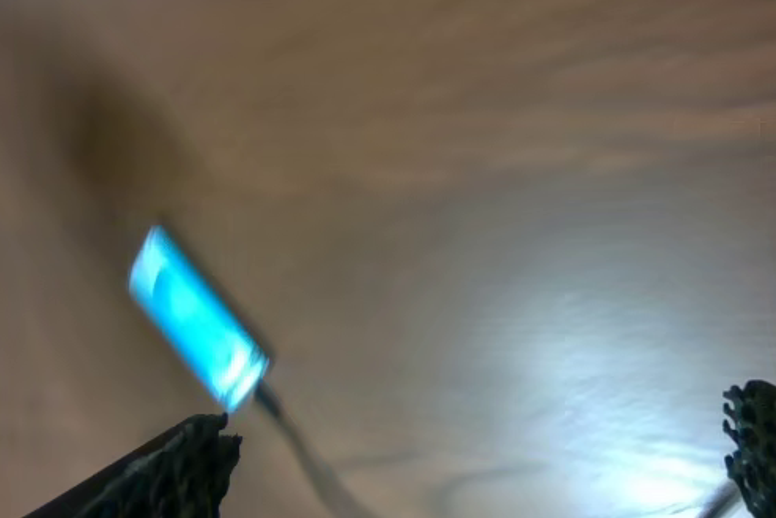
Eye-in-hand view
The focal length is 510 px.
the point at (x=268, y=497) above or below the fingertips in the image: Below.
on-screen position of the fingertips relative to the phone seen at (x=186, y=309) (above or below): Below.
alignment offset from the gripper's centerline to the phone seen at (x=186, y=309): Left by 21.8 cm, down by 13.6 cm.
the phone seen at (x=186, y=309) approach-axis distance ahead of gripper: 27.5 cm.
